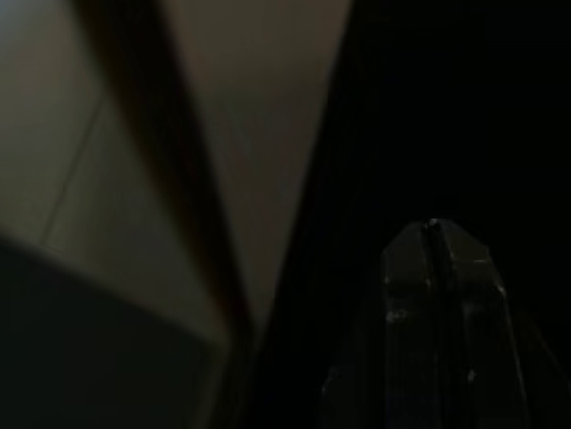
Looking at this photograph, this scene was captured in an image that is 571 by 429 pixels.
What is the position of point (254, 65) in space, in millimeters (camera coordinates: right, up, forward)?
(-38, 186, 844)

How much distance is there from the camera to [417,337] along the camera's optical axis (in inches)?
3.12

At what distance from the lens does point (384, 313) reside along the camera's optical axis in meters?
0.087

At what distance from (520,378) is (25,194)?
893mm

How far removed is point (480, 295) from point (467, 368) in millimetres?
12

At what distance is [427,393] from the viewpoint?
0.075 meters

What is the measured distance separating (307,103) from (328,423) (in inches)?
29.29

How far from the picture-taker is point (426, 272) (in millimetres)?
90

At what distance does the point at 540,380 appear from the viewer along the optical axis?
0.242 feet

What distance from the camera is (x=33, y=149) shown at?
918 millimetres

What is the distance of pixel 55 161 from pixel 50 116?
0.069 meters

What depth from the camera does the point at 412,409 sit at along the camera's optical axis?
7.5cm

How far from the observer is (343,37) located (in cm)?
82.7

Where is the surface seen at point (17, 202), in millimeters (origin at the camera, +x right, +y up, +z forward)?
(-327, 16, 891)

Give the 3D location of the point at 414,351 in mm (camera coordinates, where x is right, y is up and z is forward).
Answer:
(15, -16, 78)

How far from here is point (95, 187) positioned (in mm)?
880
